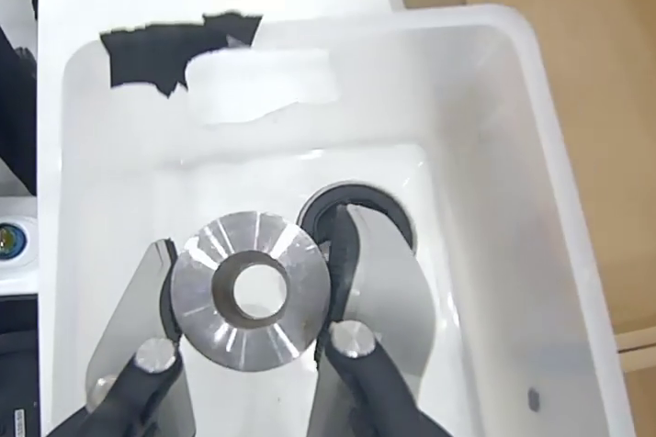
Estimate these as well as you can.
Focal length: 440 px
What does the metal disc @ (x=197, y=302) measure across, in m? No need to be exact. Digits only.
0.04
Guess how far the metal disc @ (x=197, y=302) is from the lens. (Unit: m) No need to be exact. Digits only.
0.11
